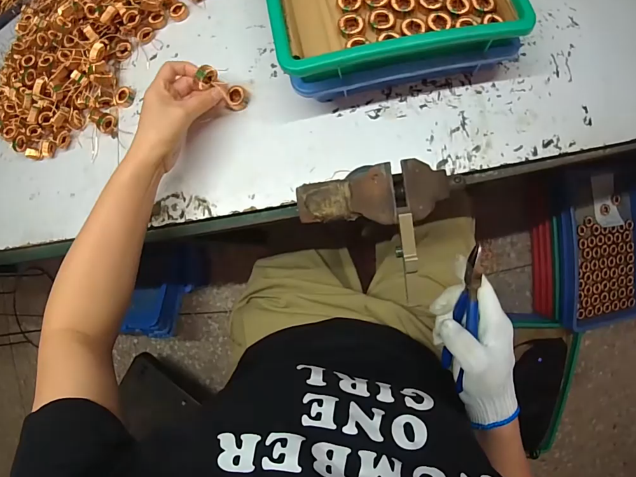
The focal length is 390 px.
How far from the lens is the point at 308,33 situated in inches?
13.80

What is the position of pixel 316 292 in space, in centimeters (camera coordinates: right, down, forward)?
(-0.1, 8.2, 59.2)

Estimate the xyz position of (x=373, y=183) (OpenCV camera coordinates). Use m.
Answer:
(0.047, -0.046, 0.323)

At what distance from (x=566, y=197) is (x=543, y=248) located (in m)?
0.17

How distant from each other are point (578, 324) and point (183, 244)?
104.9 centimetres

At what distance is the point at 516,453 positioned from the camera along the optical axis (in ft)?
1.11

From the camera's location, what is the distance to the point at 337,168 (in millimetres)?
415

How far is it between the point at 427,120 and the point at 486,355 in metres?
0.25

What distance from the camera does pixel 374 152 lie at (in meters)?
0.41

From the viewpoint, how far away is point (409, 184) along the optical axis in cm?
31.5

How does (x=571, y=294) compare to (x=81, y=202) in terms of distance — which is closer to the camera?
(x=81, y=202)

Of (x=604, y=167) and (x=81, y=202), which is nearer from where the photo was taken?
(x=81, y=202)

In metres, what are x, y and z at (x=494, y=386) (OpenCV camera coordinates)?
(0.163, 0.139, 0.316)

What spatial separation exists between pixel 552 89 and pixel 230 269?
101.3 cm

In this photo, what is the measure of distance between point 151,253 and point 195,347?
38.1 centimetres

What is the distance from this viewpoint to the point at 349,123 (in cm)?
41.5

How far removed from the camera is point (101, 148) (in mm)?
471

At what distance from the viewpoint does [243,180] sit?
430 millimetres

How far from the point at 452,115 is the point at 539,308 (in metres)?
0.85

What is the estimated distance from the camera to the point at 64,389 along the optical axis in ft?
0.82
